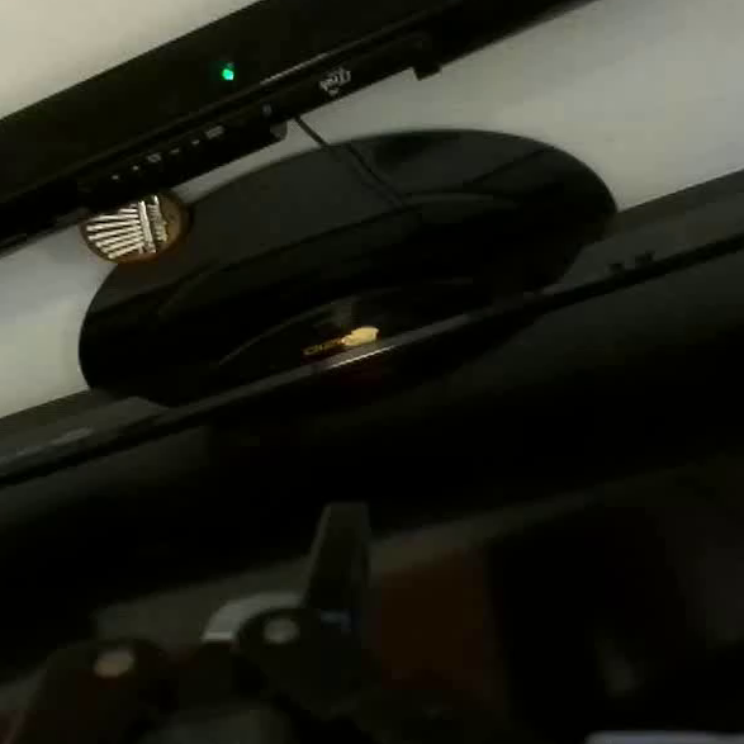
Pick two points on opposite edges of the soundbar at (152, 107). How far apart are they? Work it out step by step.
Actual span ≈ 7.7 cm
Edges: (132, 60), (184, 180)
Span in the image = √((184 - 132)² + (180 - 60)²) = 131 px
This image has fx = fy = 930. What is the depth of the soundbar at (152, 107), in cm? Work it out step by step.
Distance from the camera = focal length · actual span / span in the image = 930 · 7.7 / 131 = 54.7 cm
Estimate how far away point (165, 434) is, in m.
0.573
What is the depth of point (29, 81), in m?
0.591
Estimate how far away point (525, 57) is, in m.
0.605
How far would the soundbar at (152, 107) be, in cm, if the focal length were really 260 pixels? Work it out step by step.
Distance from the camera = focal length · actual span / span in the image = 260 · 7.7 / 131 = 15.3 cm
